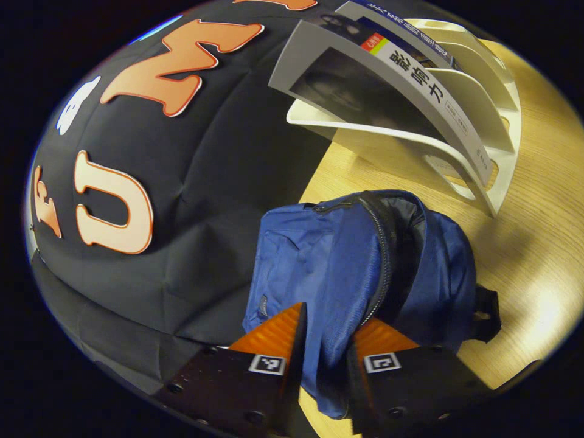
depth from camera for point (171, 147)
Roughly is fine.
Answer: 37 cm
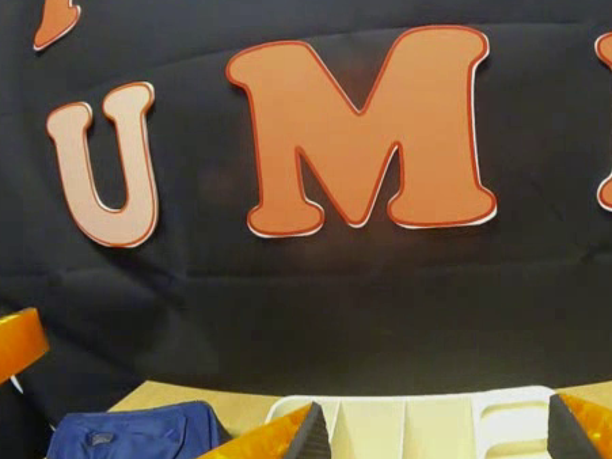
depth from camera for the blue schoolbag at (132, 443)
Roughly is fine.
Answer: 56 cm
